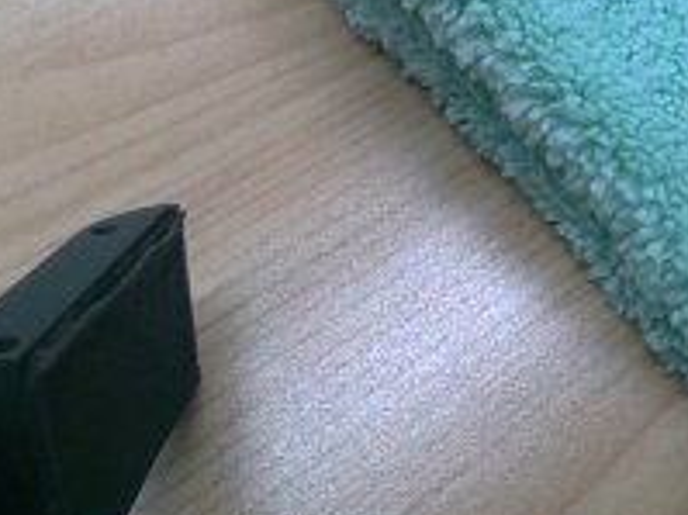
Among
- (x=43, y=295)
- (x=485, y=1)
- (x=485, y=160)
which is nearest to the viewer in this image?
(x=43, y=295)

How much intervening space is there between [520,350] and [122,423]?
0.05m

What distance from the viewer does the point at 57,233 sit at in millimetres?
117

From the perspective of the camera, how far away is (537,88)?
0.300 feet

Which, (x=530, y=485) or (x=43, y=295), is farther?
(x=530, y=485)

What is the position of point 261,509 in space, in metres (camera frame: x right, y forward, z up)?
(-0.010, 0.097, -0.032)

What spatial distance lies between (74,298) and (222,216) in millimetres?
46

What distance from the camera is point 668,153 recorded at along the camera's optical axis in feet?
0.29

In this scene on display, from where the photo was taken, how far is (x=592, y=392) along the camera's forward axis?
0.10m

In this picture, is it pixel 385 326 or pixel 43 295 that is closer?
pixel 43 295

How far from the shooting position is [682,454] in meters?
0.10

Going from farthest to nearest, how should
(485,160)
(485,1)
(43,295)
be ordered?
(485,160) > (485,1) > (43,295)

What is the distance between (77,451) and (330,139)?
2.59 inches

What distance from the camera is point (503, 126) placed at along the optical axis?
4.03 inches

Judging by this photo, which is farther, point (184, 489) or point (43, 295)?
point (184, 489)

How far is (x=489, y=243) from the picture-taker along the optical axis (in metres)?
0.11

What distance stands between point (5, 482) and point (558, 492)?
0.209 feet

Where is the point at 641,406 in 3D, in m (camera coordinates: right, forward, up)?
(0.041, 0.098, -0.020)

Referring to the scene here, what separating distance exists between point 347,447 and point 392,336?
1.6cm

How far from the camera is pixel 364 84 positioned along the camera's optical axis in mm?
124

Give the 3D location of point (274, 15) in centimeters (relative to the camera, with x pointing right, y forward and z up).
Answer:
(-1.1, 13.2, 4.2)

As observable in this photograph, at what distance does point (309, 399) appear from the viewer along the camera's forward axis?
10.3cm

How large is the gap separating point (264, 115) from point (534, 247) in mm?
48
